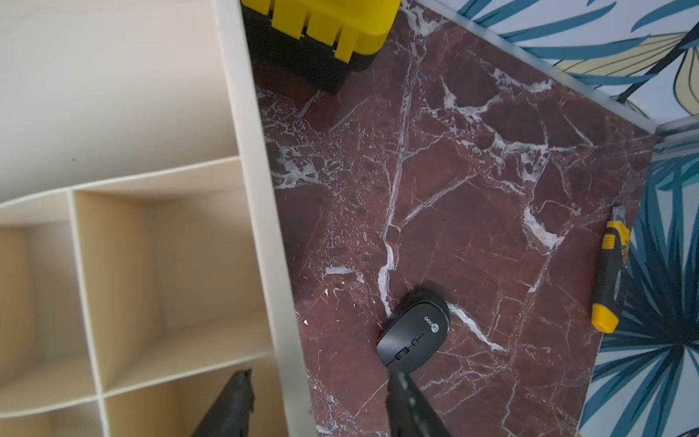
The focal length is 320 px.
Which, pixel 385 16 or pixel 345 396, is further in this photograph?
pixel 345 396

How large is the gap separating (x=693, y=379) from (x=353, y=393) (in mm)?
394

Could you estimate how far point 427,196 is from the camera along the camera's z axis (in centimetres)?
41.6

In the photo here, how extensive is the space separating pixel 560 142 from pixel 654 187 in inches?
7.99

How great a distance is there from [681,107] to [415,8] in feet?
1.302

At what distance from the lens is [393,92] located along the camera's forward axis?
1.346 feet

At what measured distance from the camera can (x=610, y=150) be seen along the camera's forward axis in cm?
48.2

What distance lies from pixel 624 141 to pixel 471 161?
237mm

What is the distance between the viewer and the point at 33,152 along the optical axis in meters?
0.114

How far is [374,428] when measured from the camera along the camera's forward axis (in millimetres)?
390

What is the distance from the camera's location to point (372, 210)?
1.308 ft

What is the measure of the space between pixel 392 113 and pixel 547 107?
0.732 feet

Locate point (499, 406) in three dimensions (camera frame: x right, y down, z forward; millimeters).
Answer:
(184, 217, 428)

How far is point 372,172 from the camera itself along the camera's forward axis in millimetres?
400

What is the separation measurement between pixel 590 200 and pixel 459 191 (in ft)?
0.633

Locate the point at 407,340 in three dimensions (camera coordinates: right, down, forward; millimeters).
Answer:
(63, 128, 378)

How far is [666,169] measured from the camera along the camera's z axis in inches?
21.01

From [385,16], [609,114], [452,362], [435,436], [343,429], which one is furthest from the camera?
[609,114]

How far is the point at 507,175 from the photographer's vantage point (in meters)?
0.443

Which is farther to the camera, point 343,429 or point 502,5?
point 502,5

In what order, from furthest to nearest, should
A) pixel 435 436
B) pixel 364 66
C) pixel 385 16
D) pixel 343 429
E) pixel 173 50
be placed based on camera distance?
pixel 343 429, pixel 364 66, pixel 385 16, pixel 173 50, pixel 435 436

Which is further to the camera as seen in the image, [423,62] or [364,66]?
[423,62]

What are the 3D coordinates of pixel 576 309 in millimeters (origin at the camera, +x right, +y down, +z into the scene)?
(296, 110, 459)
